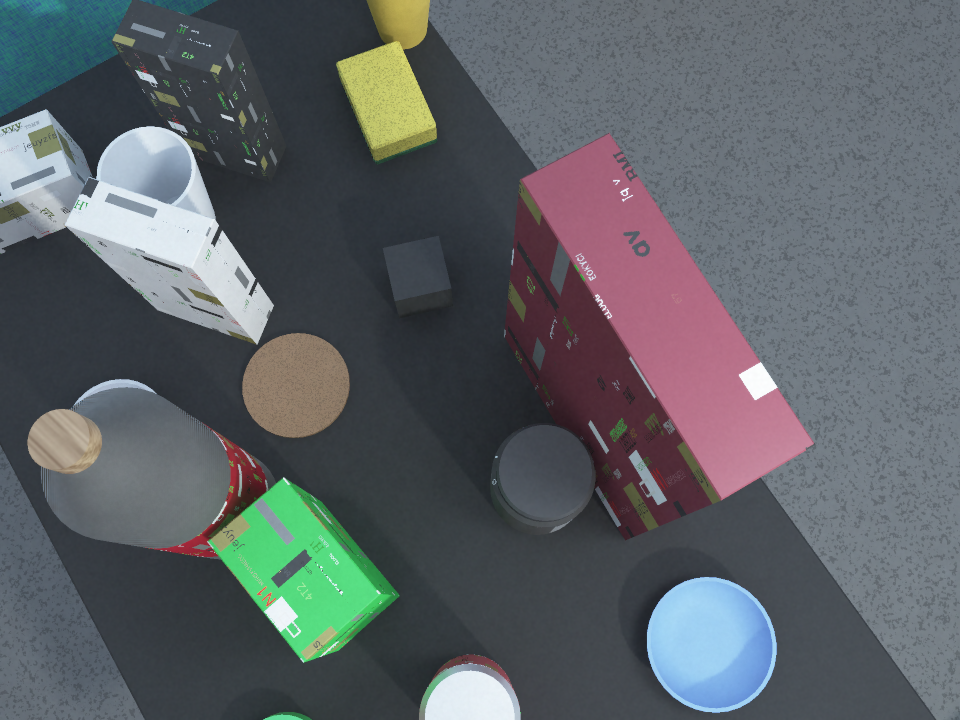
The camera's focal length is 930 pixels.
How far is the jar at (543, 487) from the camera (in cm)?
69.5
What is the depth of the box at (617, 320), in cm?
48.1
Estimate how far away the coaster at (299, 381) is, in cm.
76.3
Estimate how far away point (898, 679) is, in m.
0.724
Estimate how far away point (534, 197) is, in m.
0.495
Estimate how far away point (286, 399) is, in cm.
77.4
